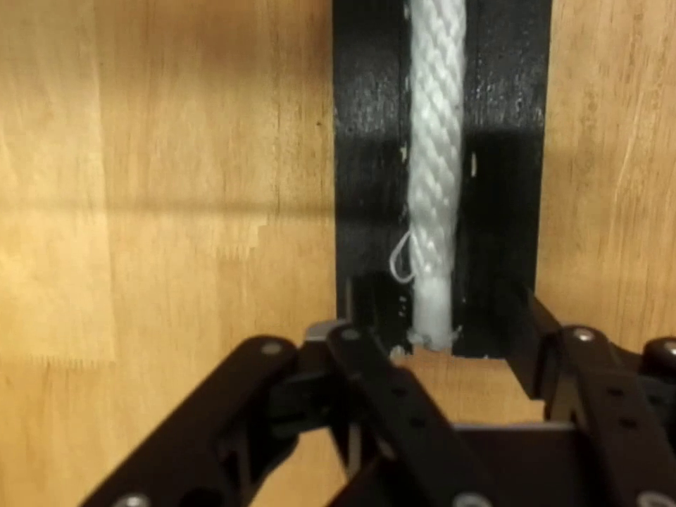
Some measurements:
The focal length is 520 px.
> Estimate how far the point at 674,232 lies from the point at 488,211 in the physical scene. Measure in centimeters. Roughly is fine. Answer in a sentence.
The point at 674,232 lies at a distance from the point at 488,211 of about 10 cm.
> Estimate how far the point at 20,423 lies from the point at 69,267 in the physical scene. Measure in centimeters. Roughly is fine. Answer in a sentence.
The point at 20,423 lies at a distance from the point at 69,267 of about 10 cm.
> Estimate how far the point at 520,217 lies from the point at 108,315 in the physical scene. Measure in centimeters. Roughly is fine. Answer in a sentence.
The point at 520,217 lies at a distance from the point at 108,315 of about 20 cm.
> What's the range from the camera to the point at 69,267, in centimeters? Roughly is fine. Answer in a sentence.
The estimated depth of the point at 69,267 from the camera is 26 cm.
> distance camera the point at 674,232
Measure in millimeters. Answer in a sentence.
Along the camera's viewing axis, the point at 674,232 is 214 mm out.
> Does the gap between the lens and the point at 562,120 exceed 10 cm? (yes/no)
yes
